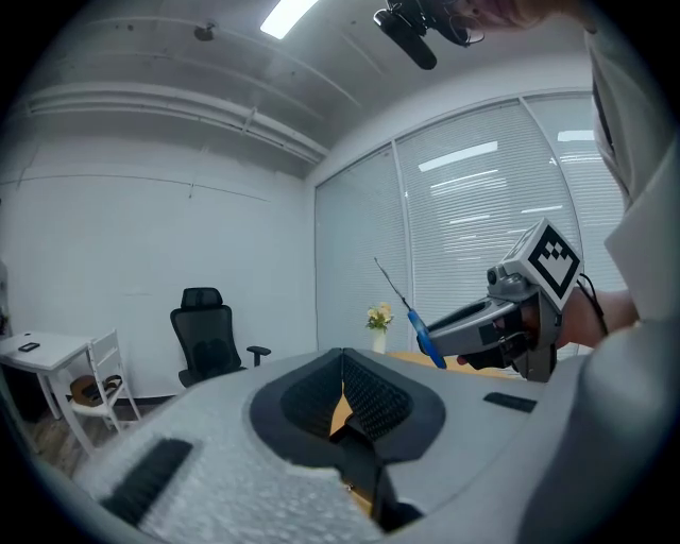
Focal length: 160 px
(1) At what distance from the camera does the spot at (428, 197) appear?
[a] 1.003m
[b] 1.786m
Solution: [a]
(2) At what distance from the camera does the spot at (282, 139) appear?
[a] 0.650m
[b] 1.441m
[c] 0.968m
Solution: [b]
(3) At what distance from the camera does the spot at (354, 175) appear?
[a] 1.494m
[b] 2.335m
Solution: [a]
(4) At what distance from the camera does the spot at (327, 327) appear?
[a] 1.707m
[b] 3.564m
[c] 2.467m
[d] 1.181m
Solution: [a]
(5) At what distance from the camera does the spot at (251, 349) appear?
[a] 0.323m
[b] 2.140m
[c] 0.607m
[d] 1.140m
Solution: [d]
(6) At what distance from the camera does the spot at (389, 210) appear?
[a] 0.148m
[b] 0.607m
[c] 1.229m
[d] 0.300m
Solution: [c]
